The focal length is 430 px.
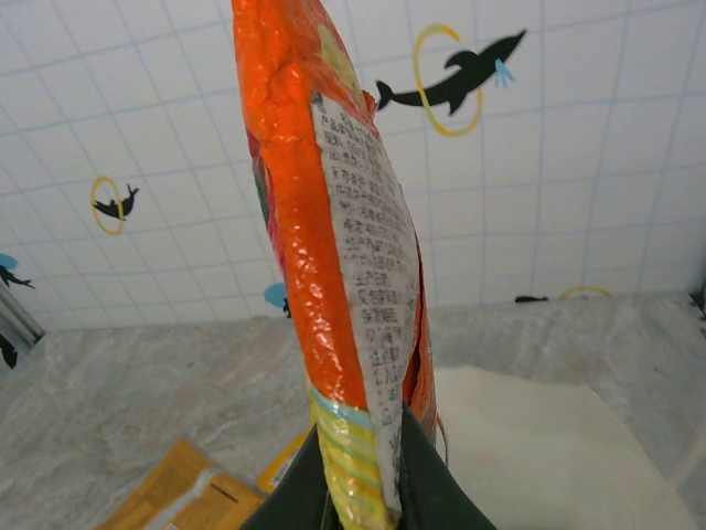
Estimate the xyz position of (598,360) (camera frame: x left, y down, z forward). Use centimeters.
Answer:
(-30.7, 12.1, 54.6)

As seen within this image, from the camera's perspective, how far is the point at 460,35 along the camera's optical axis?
47.3cm

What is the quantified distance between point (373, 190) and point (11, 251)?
92.8cm

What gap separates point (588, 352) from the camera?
558mm

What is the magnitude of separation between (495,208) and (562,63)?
0.626ft

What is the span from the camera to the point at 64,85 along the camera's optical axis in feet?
1.847

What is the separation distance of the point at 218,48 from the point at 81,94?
212 mm

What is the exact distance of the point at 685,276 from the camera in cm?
61.7

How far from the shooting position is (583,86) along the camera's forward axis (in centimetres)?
48.6

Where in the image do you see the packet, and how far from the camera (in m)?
[332, 221], 0.054 m

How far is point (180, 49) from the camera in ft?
1.702

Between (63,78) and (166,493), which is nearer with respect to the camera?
(166,493)

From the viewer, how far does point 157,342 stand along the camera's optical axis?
2.481ft

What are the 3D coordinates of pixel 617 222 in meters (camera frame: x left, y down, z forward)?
(-0.353, -0.059, 0.581)

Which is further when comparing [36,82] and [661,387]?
[36,82]

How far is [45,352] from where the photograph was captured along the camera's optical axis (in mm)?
801

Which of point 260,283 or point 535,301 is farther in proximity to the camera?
point 260,283

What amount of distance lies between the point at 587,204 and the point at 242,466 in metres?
0.558
